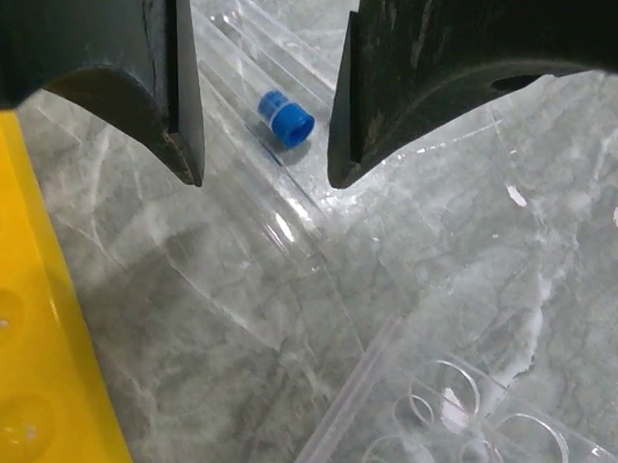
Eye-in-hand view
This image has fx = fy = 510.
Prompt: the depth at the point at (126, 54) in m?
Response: The camera is separated from the point at (126, 54) by 0.061 metres.

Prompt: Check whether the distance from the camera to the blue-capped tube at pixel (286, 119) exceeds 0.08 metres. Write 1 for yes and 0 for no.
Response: 1

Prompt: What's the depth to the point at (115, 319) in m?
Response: The point at (115, 319) appears at a camera distance of 0.145 metres.

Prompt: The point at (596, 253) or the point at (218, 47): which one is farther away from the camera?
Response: Between the point at (596, 253) and the point at (218, 47), the one lying at greater depth is the point at (218, 47).

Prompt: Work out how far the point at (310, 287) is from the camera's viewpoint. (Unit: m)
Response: The image puts the point at (310, 287) at a depth of 0.154 metres.

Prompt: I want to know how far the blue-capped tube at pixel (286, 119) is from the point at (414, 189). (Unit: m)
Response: The distance of the blue-capped tube at pixel (286, 119) from the point at (414, 189) is about 0.049 metres.

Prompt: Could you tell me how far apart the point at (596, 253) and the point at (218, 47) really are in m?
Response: The point at (596, 253) and the point at (218, 47) sit about 0.152 metres from each other.

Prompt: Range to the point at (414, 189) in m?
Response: The distance from the camera to the point at (414, 189) comes out to 0.174 metres.

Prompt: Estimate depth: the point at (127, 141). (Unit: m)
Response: From the viewpoint of this photo, the point at (127, 141) is 0.176 metres away.

